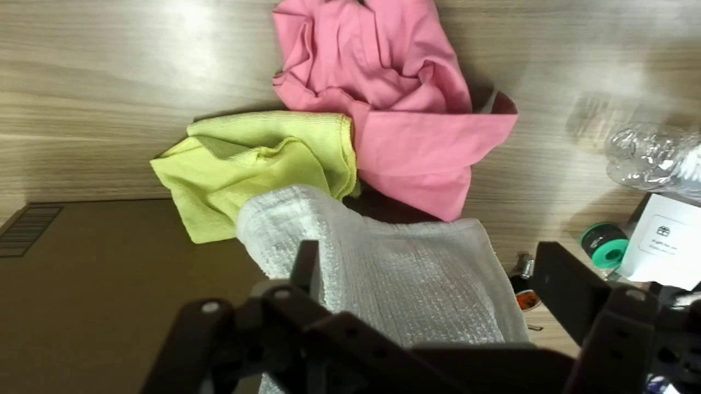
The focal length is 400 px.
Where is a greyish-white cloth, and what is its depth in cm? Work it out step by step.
Pixel: (414, 275)
Edges: (244, 244), (514, 297)
Size in the image = sqrt((514 - 244)^2 + (297 - 244)^2) = 275 px
True size ≈ 21.7 cm
Depth = focal length * true size / size in the image = 400 * 21.7 / 275 = 31.6 cm
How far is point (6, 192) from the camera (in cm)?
42.6
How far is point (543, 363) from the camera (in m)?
0.090
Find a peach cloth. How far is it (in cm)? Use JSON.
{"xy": [371, 69], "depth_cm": 34.3}
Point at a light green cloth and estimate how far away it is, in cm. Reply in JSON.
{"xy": [256, 152], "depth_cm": 34.2}
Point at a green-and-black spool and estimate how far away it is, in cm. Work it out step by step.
Pixel: (602, 239)
Edges: (592, 225), (620, 264)
Size in the image = sqrt((620 - 592)^2 + (264 - 225)^2) = 48 px
True size ≈ 5.9 cm
Depth = focal length * true size / size in the image = 400 * 5.9 / 48 = 49.2 cm
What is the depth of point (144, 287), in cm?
33.8
